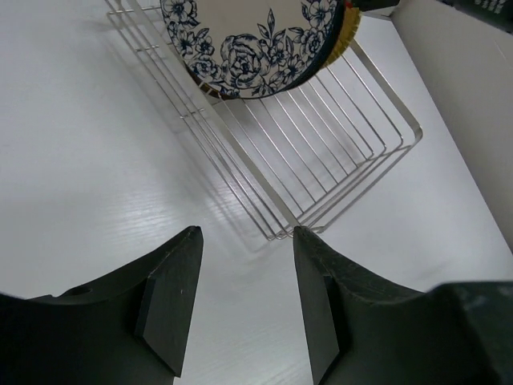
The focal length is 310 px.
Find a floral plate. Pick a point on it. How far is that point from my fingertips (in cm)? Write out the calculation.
Where the fingertips would meet: pixel (246, 231), depth ≈ 14.9 cm
Floral plate: pixel (250, 48), depth ≈ 36.4 cm
Forward = object depth − fingertip depth = 36.4 − 14.9 = 21.5 cm
Right of the fingertips ≈ -0.4 cm
Down from the fingertips ≈ -19.0 cm
Straight-line distance = √(forward² + right² + down²) = √(21.5² + (-0.4)² + (-19.0)²) = 28.7 cm
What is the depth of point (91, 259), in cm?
31.8
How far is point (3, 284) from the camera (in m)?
0.280
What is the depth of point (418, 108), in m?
0.727
